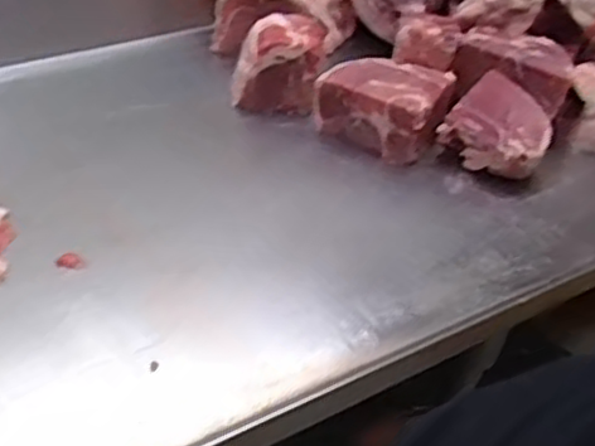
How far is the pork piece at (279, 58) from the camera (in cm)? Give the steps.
Edges: (278, 13), (278, 113)
Actual size ~ 13.1 cm
Size in the image = 113 - 13 = 100 px
Focal length ~ 860 px
Distance = focal length * actual size / size in the image = 860 * 13.1 / 100 = 112.7 cm
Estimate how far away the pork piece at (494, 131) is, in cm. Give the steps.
Edges: (462, 96), (535, 169)
Actual size ~ 13.1 cm
Size in the image = sqrt((535 - 462)**2 + (169 - 96)**2) = 103 px
Distance = focal length * actual size / size in the image = 860 * 13.1 / 103 = 109.4 cm
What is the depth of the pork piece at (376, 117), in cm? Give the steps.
Edges: (312, 109), (448, 109)
Actual size ~ 17.3 cm
Size in the image = 448 - 312 = 136 px
Distance = focal length * actual size / size in the image = 860 * 17.3 / 136 = 109.4 cm
